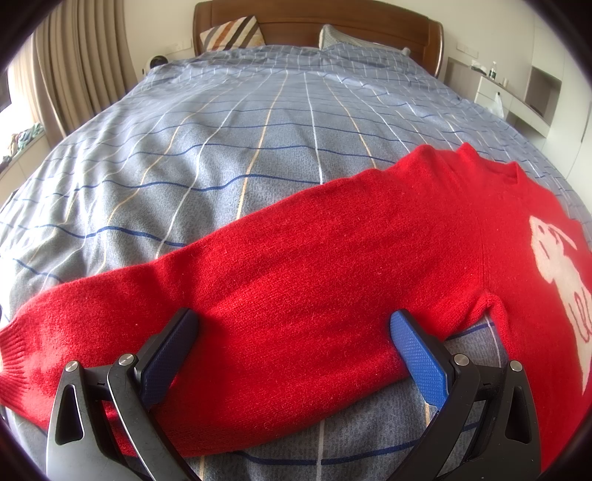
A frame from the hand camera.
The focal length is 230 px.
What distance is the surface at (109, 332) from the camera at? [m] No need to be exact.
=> 0.07 m
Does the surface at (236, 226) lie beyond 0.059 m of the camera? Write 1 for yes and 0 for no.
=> 1
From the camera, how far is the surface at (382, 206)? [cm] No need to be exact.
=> 13 cm
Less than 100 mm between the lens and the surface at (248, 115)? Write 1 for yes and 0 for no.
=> 0
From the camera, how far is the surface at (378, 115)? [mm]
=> 264 mm
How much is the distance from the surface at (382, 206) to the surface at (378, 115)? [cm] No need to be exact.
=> 22 cm
